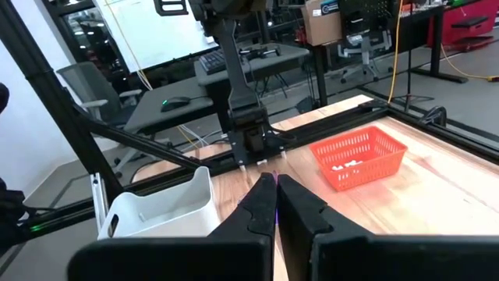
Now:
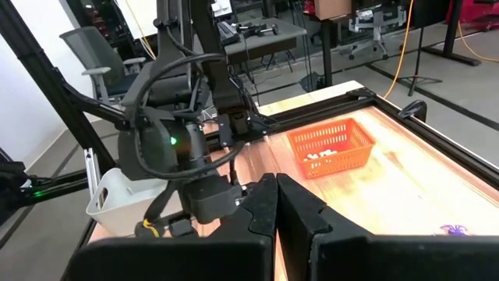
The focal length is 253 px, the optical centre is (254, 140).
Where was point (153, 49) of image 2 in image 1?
[149, 80]
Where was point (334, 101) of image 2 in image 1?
[348, 114]
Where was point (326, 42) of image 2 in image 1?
[319, 67]
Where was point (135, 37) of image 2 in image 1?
[131, 71]
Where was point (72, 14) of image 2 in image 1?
[69, 51]
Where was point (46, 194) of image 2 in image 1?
[44, 228]
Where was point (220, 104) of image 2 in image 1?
[237, 118]
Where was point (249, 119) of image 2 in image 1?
[264, 135]
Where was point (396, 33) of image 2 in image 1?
[382, 57]
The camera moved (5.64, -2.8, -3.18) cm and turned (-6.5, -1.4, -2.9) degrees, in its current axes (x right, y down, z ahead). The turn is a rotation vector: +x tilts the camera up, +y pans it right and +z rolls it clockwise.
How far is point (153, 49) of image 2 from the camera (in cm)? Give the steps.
Match in image 1: (149, 80)
Lens distortion: small
With the camera's turn undone = (149, 80) rotated by (6.5, 1.4, 2.9) degrees = (157, 44)
Parallax in y = 44 - 49 = -5 px, too small to triangulate
Estimated depth: about 280.1 cm
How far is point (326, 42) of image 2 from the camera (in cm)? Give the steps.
Match in image 1: (319, 67)
Lens distortion: small
With the camera's turn undone = (319, 67) rotated by (6.5, 1.4, 2.9) degrees = (333, 38)
Parallax in x = 333 - 326 = 7 px, too small to triangulate
Estimated depth: about 248.0 cm
